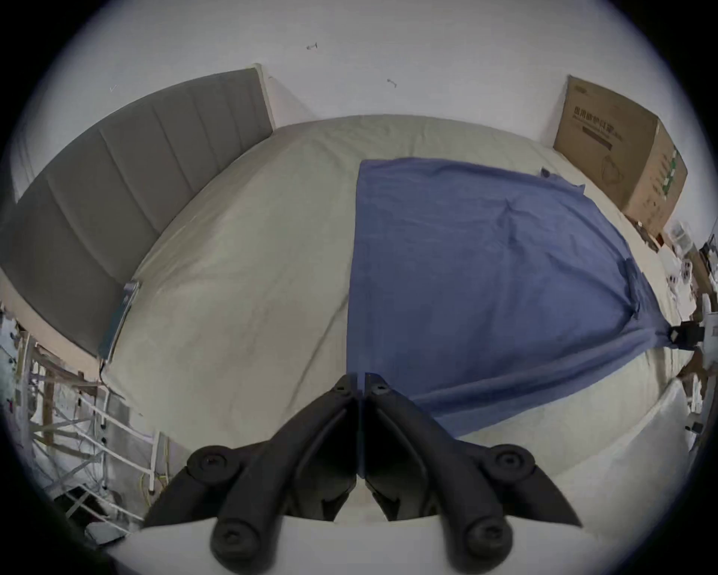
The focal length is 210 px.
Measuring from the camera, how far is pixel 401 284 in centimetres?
21.4

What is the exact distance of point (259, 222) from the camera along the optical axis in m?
0.303

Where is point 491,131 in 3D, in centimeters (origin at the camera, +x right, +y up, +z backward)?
(56.2, 66.5, -62.6)

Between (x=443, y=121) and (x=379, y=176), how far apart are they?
0.666 metres

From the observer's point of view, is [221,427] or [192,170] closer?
[221,427]

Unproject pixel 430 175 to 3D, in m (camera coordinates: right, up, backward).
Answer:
(0.131, 0.210, -0.345)

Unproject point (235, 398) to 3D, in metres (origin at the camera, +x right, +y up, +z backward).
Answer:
(-0.112, -0.099, -0.154)

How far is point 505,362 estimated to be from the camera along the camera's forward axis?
0.157m

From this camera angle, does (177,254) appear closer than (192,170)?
Yes

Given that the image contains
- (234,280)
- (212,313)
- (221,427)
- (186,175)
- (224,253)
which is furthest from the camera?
(186,175)

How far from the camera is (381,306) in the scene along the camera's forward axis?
201 millimetres

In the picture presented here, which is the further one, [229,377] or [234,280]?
[234,280]

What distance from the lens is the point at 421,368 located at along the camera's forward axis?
16.5 cm

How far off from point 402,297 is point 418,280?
28 mm

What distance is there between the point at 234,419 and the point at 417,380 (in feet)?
0.533

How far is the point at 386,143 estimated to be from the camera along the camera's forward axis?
18.75 inches

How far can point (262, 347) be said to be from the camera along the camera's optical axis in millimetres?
183

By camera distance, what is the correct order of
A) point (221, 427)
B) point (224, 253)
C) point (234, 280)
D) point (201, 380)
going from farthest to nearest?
point (224, 253) > point (234, 280) > point (201, 380) > point (221, 427)

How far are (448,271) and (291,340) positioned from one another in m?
0.177

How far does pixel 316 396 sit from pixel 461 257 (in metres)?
0.212

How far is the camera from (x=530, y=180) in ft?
1.105

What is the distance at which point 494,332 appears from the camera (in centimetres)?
17.5
